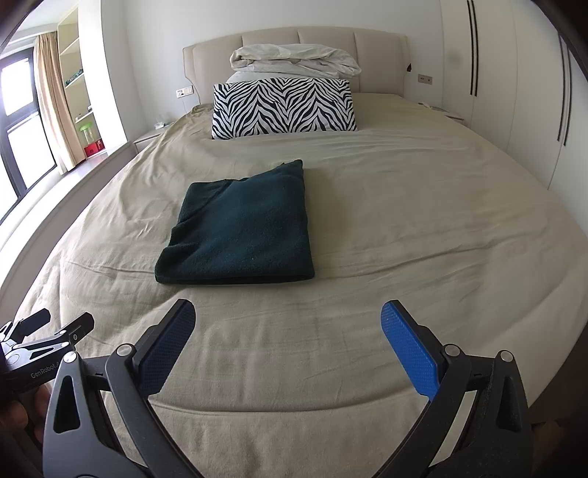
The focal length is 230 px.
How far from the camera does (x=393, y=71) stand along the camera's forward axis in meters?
1.38

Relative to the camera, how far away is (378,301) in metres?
0.29

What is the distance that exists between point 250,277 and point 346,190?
0.29 meters

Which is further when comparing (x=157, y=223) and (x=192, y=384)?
(x=157, y=223)

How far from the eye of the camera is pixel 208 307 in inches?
12.06

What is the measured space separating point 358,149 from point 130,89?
6.784ft

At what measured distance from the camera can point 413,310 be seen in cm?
27.3

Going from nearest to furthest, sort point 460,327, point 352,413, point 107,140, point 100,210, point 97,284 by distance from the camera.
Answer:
point 352,413 < point 460,327 < point 97,284 < point 100,210 < point 107,140

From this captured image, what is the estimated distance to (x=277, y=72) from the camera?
0.82m

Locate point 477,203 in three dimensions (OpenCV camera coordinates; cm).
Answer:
(47.0, -8.0, 40.7)

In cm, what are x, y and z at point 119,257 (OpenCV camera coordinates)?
(-35.9, 4.6, 39.3)

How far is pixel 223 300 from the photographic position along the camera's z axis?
313 mm

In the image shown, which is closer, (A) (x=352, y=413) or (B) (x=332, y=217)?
(A) (x=352, y=413)

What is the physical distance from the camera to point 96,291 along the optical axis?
0.33 metres

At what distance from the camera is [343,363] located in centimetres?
23.1

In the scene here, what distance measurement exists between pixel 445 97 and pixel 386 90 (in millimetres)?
695

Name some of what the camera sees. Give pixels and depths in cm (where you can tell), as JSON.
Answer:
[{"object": "crumpled white duvet", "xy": [294, 61], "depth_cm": 79.3}, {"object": "padded headboard", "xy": [327, 37]}, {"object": "zebra-print pillow", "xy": [281, 107], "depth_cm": 78.1}]

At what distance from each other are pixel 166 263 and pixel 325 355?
0.949ft
